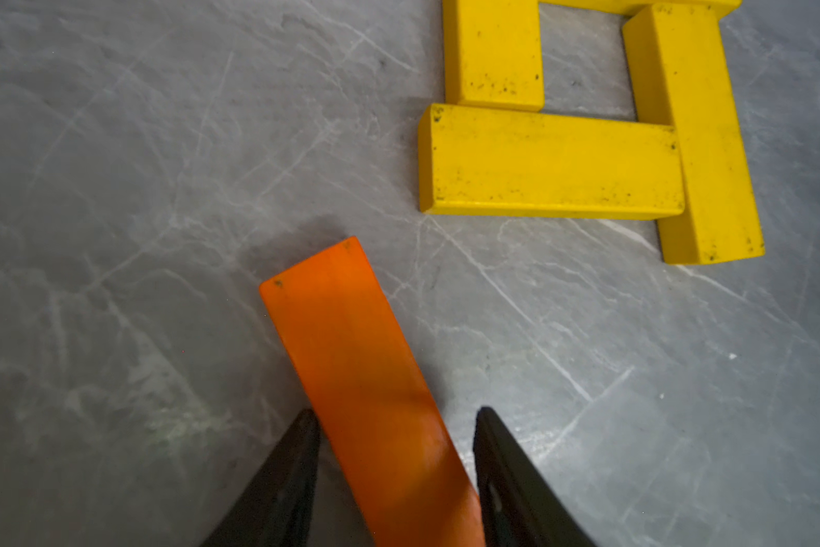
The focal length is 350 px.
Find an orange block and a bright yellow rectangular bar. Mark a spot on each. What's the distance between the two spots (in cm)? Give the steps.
Orange block: at (324, 298), depth ~ 9.3 cm
Bright yellow rectangular bar: at (505, 162), depth ~ 10.7 cm
Gap in the image plane ~ 6.4 cm
Depth gap = 10.7 - 9.3 = 1.4 cm
Straight-line distance = sqrt(gap in the image plane**2 + depth gap**2) = sqrt(6.4**2 + 1.4**2) = 6.6 cm
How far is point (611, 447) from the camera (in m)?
0.12
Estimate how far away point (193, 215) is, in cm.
10.2
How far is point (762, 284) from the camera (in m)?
0.14
